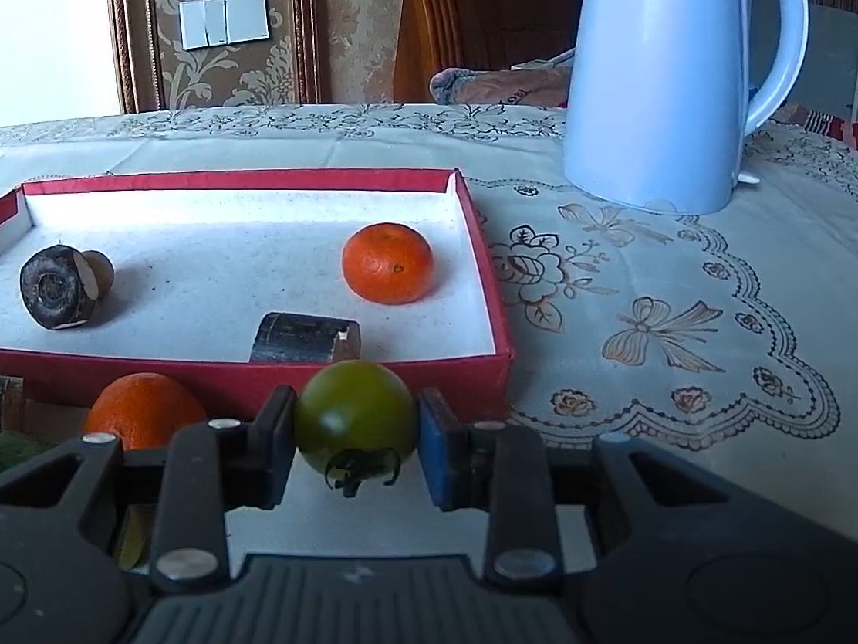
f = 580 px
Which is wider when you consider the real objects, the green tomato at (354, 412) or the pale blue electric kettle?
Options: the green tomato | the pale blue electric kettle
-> the pale blue electric kettle
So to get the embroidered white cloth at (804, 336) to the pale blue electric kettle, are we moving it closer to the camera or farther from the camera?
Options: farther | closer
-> farther
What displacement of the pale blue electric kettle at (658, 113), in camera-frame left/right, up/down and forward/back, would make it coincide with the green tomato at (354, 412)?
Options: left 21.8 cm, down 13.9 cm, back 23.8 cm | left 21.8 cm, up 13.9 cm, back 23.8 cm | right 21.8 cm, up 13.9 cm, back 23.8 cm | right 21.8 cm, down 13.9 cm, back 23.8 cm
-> left 21.8 cm, down 13.9 cm, back 23.8 cm
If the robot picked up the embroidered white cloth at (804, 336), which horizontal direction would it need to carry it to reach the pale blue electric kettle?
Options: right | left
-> left
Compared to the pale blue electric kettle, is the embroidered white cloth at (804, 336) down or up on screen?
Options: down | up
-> down
